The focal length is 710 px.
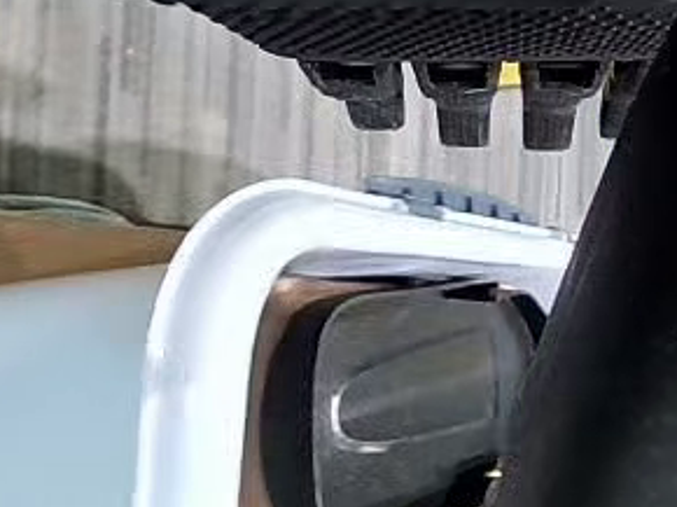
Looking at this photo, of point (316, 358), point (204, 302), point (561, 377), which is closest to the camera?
point (561, 377)

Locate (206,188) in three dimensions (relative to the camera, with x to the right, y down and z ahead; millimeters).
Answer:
(-130, -68, 785)

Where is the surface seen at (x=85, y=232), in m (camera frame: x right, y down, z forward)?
(-0.153, -0.015, 0.501)

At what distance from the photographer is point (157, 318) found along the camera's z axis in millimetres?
294

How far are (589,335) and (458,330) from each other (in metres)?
0.341

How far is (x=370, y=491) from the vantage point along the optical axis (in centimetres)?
37.7

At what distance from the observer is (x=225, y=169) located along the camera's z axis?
31.48 inches

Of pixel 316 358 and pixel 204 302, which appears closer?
pixel 204 302

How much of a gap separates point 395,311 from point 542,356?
29.5 cm

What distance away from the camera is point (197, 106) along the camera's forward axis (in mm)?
766

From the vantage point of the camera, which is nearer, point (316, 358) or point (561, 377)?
point (561, 377)

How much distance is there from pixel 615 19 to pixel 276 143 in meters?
0.783

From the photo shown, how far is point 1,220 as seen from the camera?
19.16 inches

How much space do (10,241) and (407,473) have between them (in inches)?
10.80

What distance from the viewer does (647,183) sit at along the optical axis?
6.1 cm

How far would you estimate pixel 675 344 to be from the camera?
62mm

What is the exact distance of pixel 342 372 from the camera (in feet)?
1.177

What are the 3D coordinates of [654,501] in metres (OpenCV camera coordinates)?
(0.032, 0.026, 0.070)

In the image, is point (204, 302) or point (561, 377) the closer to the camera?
point (561, 377)

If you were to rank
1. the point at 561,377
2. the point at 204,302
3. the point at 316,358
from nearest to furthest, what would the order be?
the point at 561,377, the point at 204,302, the point at 316,358

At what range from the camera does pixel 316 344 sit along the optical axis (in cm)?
35.8

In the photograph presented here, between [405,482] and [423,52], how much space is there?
331mm

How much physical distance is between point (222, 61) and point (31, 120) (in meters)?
0.198
